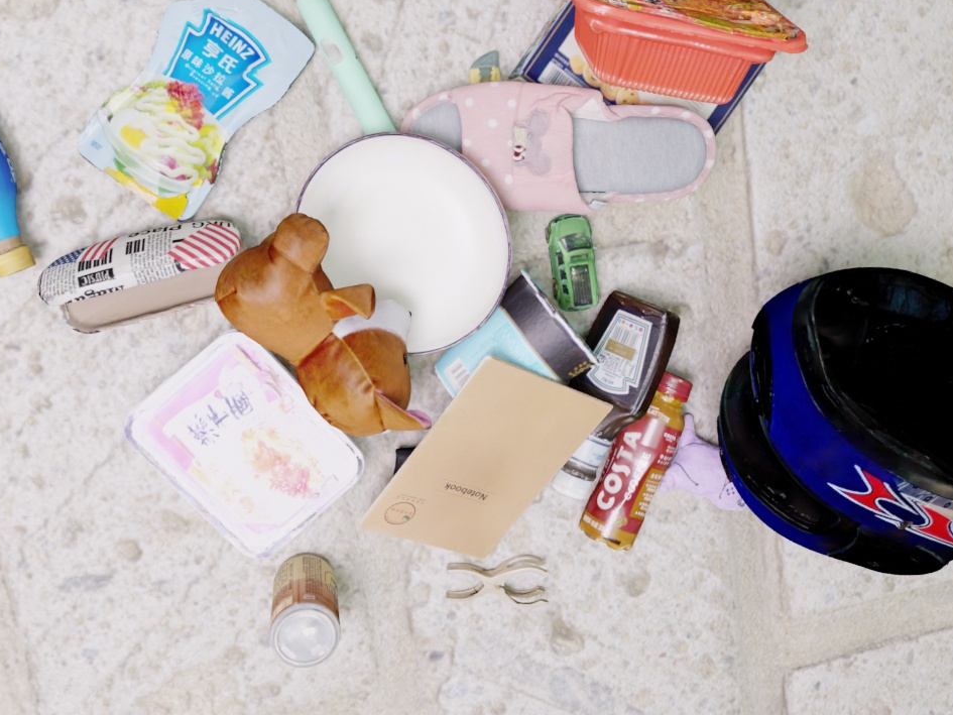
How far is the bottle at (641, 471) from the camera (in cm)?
89.4
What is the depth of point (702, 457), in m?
0.907
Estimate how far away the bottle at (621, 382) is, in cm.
86.9
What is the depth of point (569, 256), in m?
0.840
